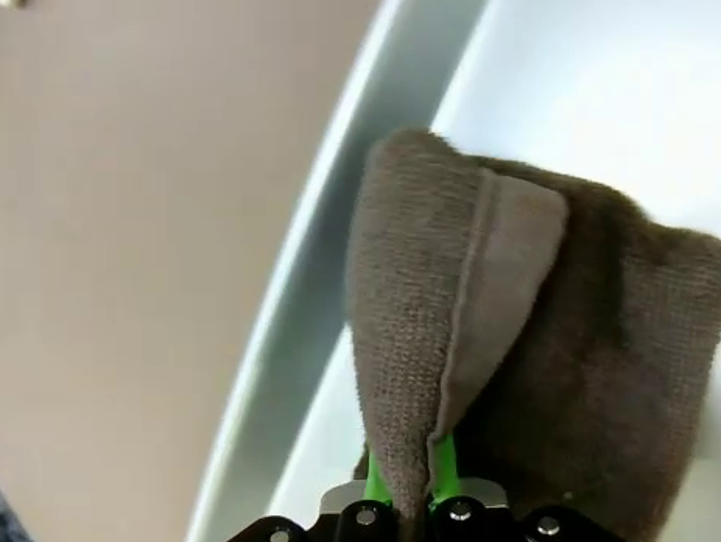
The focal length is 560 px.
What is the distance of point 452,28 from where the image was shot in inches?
5.83

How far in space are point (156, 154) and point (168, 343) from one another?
0.078 meters

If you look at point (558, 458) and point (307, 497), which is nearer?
point (558, 458)

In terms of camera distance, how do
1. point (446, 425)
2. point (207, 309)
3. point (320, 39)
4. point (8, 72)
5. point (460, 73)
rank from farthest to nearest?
1. point (8, 72)
2. point (207, 309)
3. point (320, 39)
4. point (460, 73)
5. point (446, 425)

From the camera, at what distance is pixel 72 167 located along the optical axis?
25.9 cm

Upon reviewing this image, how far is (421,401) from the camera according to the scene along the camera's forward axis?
0.112 m

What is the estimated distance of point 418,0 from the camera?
0.458 feet

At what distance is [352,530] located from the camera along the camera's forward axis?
9.4 centimetres

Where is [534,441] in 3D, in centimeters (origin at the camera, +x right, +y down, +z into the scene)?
(4.2, 4.2, 13.0)

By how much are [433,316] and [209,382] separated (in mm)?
131

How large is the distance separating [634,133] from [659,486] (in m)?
0.090

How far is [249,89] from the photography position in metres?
0.198

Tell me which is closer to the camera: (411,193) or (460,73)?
(411,193)

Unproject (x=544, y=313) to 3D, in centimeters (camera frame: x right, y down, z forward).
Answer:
(4.2, 1.0, 12.6)

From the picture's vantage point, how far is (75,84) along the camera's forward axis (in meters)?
0.258

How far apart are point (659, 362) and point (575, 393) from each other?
0.021 m

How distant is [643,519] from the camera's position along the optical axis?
12.1 centimetres

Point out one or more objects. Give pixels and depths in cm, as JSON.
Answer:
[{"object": "brown cloth", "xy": [580, 318], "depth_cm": 12.4}]
